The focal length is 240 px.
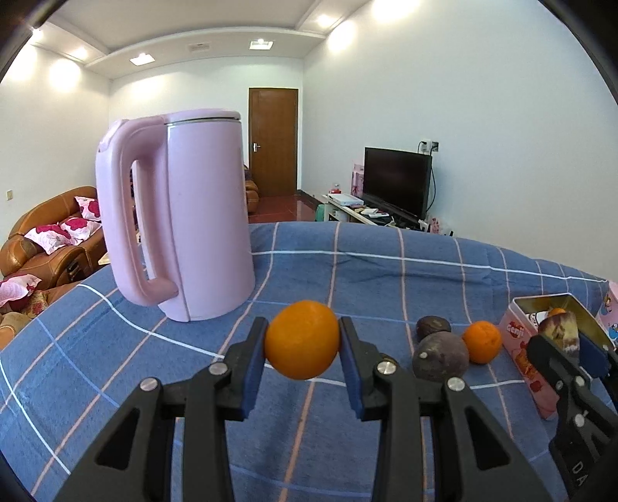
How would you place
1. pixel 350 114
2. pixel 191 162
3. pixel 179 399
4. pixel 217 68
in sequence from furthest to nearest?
pixel 217 68 > pixel 350 114 > pixel 191 162 > pixel 179 399

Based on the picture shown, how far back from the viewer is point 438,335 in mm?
165

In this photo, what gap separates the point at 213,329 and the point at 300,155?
4309 millimetres

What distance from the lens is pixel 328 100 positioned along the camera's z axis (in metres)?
2.676

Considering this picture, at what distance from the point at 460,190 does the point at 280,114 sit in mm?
3526

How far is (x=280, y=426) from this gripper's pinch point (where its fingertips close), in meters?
0.081

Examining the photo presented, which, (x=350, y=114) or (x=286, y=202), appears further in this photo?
(x=286, y=202)

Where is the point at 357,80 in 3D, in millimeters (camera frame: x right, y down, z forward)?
(605, -1999, 1942)

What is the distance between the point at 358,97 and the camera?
2021 millimetres

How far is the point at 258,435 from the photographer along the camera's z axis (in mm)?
129

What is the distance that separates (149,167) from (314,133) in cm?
369.3

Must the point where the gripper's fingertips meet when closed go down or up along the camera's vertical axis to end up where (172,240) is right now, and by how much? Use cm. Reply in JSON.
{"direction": "up", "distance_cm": 5.6}

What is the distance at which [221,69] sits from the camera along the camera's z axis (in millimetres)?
2894

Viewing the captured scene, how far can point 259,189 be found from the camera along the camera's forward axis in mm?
4073

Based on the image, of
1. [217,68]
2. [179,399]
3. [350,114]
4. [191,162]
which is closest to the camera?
[179,399]

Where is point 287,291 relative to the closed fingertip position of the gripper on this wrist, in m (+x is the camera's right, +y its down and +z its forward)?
(-0.018, -0.001, 0.160)

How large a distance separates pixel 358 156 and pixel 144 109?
3704mm

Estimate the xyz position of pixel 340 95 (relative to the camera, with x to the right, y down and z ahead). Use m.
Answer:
(0.472, -2.073, 2.351)

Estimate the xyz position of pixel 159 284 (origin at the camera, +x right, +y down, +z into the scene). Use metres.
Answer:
(-0.132, 0.019, 0.190)

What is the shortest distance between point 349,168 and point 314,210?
1.085 m

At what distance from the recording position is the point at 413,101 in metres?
1.363

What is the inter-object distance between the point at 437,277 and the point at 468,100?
4.843 ft

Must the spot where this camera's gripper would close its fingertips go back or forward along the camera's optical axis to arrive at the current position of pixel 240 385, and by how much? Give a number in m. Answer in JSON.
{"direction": "back", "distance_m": 0.061}

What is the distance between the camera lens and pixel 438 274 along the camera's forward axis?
0.896 feet

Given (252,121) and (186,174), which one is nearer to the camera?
(186,174)

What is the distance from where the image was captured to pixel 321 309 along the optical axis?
0.108m
